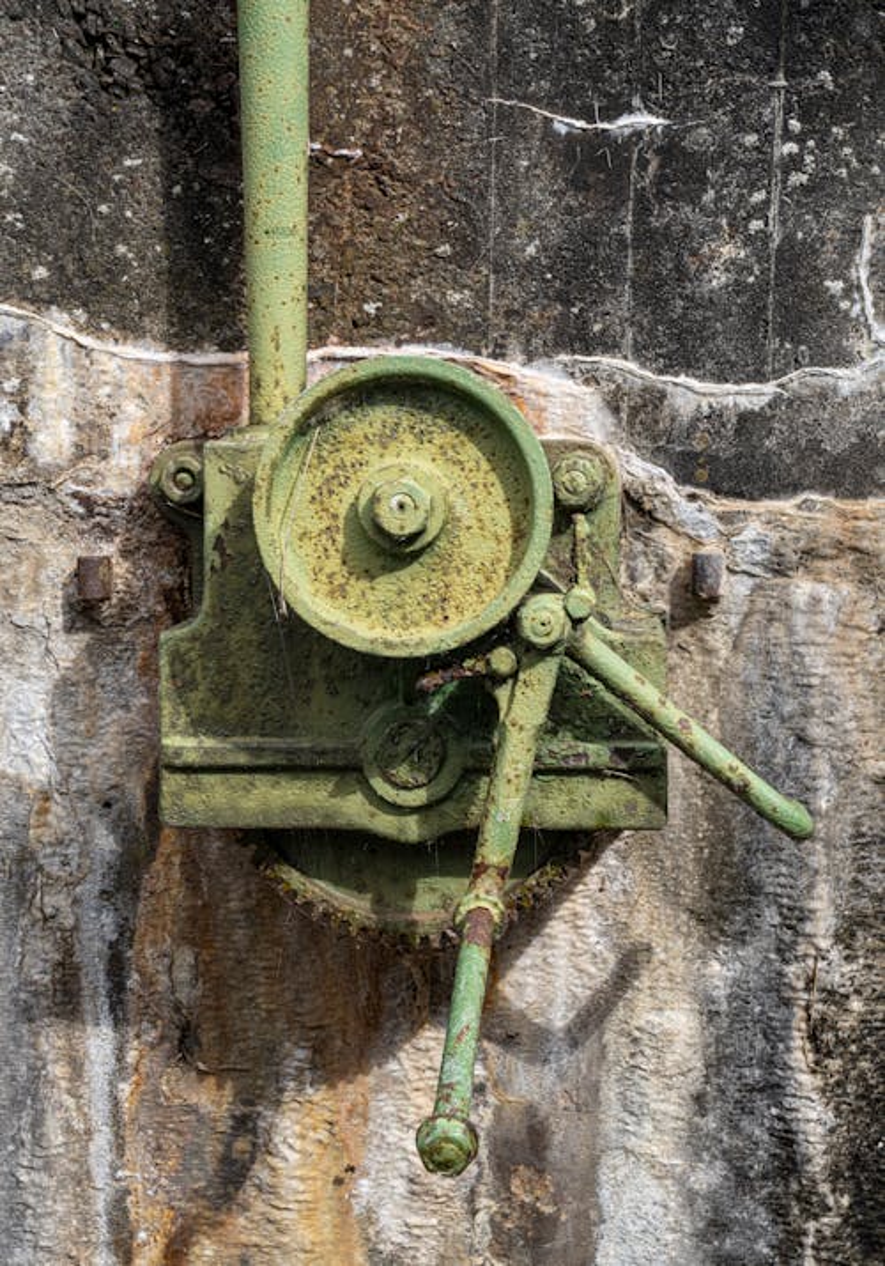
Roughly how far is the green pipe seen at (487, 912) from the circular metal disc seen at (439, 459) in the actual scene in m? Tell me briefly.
It comes to 0.38 m.
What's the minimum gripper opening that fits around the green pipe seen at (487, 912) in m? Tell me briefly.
0.04 m or so.
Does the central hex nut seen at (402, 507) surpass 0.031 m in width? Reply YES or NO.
YES
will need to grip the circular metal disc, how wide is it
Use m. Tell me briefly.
Somewhere near 0.25 m.
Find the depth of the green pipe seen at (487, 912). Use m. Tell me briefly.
1.83 m, roughly.
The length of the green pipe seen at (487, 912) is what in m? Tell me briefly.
0.44 m.
